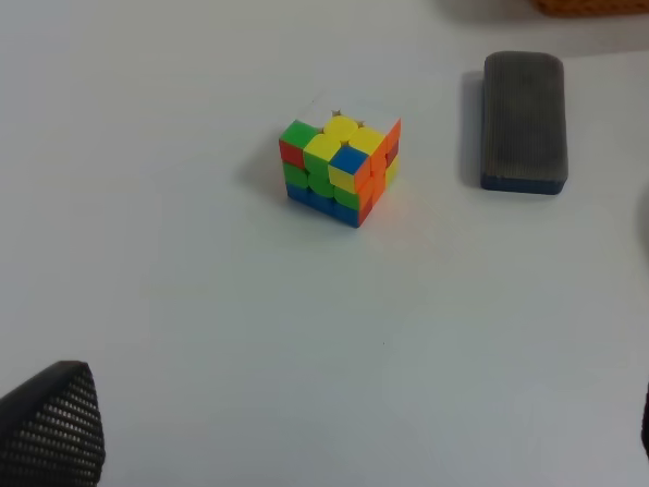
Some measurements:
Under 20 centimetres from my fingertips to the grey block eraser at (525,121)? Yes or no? No
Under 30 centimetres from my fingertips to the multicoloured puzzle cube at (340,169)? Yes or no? Yes
